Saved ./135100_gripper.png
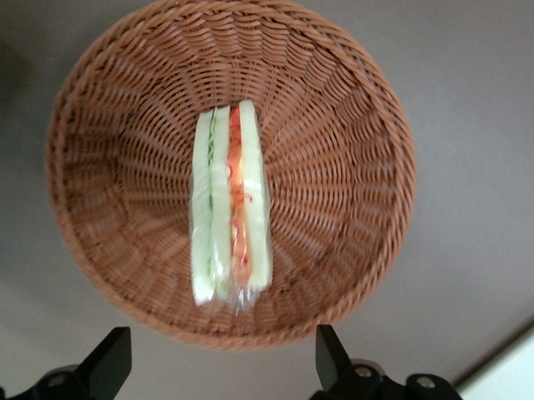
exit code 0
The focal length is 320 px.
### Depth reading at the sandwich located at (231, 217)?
roughly 213 millimetres

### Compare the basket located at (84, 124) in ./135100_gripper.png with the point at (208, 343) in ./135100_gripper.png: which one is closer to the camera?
the basket located at (84, 124) in ./135100_gripper.png

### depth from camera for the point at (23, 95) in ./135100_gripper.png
roughly 290 millimetres

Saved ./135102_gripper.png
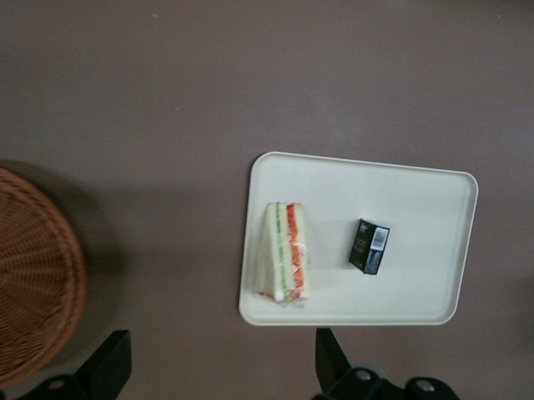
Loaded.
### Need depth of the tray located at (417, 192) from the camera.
roughly 519 millimetres

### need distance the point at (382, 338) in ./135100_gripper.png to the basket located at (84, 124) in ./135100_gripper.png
roughly 361 millimetres

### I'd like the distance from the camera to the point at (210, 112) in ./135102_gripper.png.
roughly 447 millimetres

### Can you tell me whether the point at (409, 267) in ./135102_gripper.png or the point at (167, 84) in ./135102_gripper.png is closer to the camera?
the point at (167, 84) in ./135102_gripper.png

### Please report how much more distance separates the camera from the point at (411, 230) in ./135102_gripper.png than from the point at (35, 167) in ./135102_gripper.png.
roughly 110 millimetres

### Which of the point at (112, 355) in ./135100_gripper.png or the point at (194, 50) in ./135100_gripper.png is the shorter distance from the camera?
the point at (112, 355) in ./135100_gripper.png

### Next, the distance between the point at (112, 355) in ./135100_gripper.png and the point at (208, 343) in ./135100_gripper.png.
roughly 189 millimetres

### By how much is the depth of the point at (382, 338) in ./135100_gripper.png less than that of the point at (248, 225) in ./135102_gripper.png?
114 millimetres

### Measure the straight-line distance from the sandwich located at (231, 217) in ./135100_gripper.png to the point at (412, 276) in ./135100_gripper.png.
roughly 223 millimetres

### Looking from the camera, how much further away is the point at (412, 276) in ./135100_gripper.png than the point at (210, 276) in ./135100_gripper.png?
roughly 130 millimetres

